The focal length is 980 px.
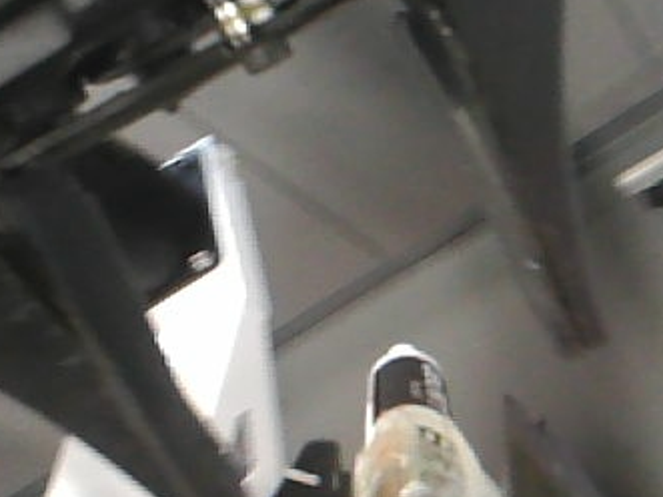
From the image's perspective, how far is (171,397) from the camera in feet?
0.583

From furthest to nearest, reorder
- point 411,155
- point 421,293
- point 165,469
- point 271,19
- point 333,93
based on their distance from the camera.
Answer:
1. point 421,293
2. point 411,155
3. point 333,93
4. point 165,469
5. point 271,19

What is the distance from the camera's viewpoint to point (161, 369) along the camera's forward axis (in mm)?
178

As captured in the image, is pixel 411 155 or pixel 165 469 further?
pixel 411 155

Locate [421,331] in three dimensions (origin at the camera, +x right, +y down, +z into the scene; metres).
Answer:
(0.121, 0.111, 1.313)

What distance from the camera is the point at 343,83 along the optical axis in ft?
3.437

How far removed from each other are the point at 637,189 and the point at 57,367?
1063 millimetres

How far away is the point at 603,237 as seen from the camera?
3.970 feet

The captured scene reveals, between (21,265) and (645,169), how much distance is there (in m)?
1.061

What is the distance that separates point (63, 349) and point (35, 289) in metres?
0.011

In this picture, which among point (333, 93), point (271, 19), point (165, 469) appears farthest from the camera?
point (333, 93)

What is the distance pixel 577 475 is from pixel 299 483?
2.8 centimetres

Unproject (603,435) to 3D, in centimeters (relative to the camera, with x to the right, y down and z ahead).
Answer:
(31.5, 21.7, 112.1)

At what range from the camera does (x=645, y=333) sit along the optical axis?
3.722 ft

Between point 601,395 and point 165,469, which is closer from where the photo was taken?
point 165,469

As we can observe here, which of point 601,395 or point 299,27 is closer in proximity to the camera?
point 299,27

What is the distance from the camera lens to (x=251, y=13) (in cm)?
14.1

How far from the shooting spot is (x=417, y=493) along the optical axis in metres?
0.096

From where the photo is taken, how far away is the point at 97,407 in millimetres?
175

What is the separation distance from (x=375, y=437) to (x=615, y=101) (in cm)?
107.8

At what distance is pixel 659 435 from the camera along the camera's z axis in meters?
1.084

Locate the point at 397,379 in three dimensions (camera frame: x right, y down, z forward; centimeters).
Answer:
(1.0, 2.0, 15.0)
